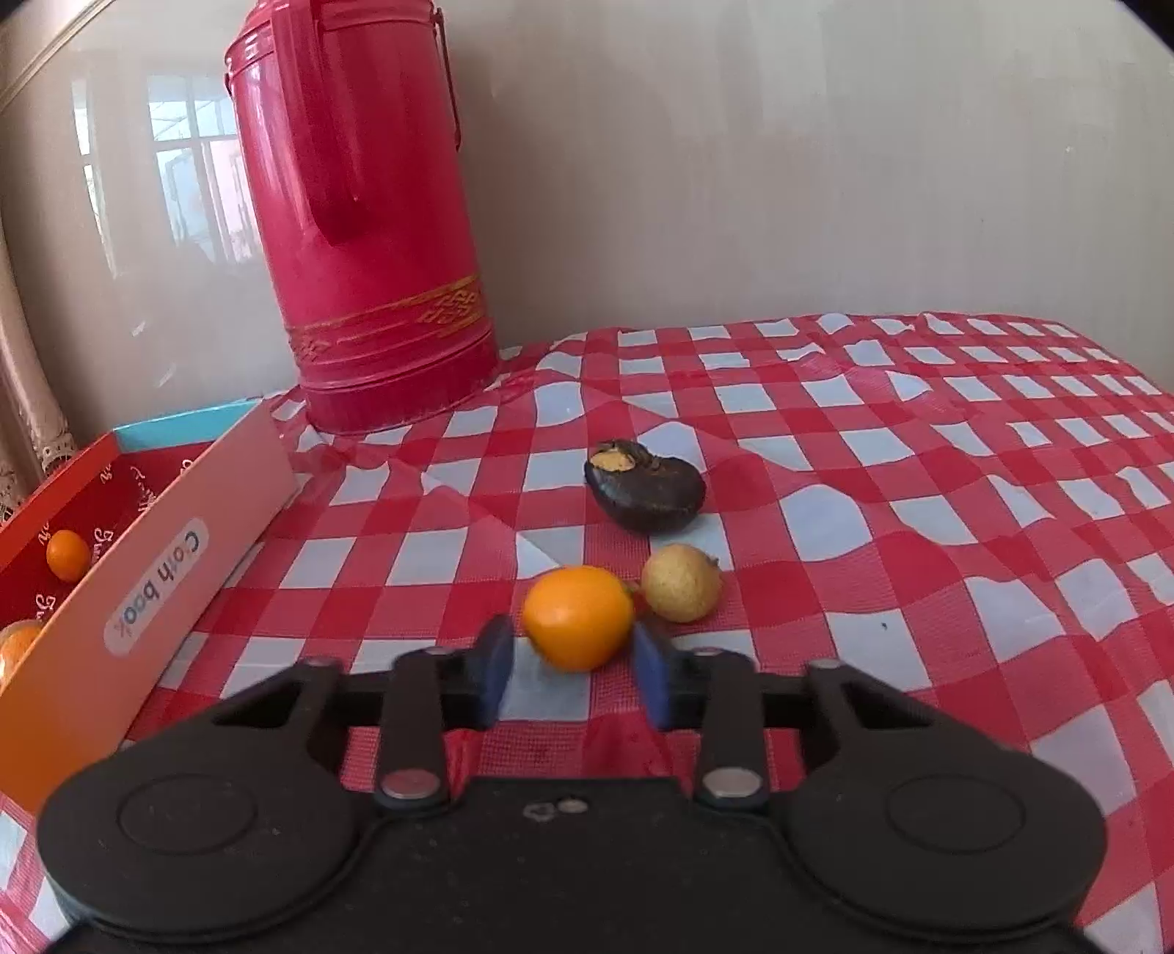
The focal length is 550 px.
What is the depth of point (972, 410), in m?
0.257
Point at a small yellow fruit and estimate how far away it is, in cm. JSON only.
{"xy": [681, 584], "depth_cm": 16.2}
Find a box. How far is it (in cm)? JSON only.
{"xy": [169, 558], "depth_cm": 18.7}
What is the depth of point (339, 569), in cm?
22.4
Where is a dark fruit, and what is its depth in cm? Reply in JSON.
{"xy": [646, 496], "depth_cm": 20.1}
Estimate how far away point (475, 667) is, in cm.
9.9
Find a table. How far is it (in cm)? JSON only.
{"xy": [918, 478], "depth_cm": 21.8}
